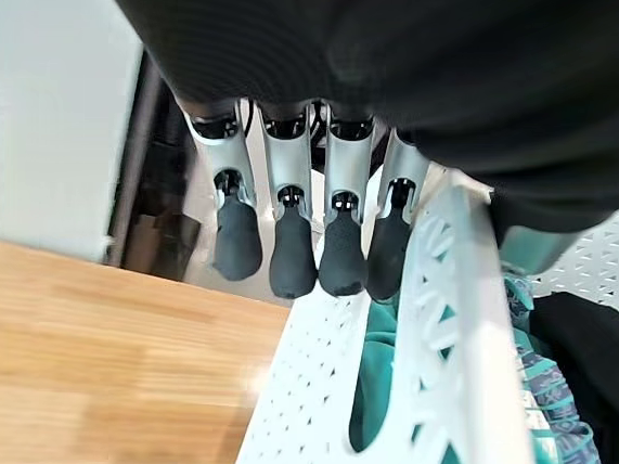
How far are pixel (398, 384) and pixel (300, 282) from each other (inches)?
2.0 inches.
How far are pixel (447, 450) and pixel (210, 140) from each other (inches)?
4.1 inches.
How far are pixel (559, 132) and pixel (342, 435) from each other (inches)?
3.4 inches.
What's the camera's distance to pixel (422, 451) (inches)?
2.3 inches.
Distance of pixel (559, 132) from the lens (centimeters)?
5.6 centimeters.
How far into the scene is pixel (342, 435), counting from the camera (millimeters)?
90 millimeters.
